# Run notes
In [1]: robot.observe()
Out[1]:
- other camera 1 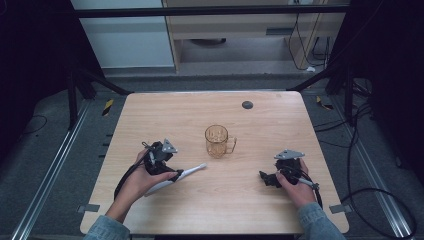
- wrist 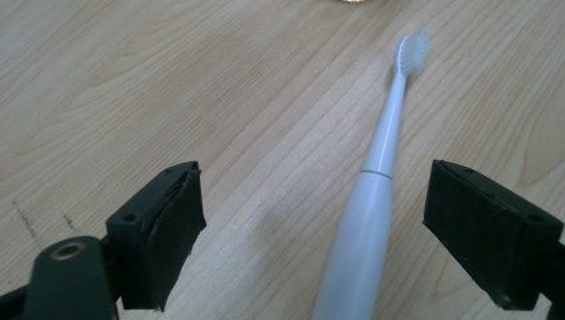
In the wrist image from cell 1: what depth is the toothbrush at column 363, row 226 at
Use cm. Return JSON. {"answer_cm": 13.0}
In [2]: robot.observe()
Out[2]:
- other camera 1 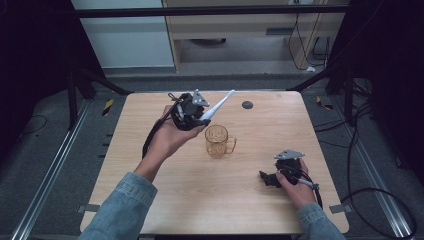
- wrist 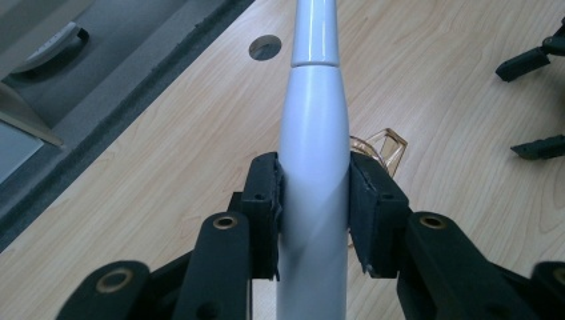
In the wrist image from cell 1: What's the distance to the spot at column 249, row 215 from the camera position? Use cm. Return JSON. {"answer_cm": 15.9}
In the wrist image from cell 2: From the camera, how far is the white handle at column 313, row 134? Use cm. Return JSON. {"answer_cm": 9.3}
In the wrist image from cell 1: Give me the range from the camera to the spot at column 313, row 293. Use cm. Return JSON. {"answer_cm": 14.5}
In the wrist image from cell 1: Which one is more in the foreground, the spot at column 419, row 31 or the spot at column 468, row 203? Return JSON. {"answer": "spot at column 468, row 203"}
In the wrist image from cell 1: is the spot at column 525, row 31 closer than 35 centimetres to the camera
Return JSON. {"answer": true}
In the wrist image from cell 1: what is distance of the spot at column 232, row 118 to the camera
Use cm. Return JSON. {"answer_cm": 17.6}
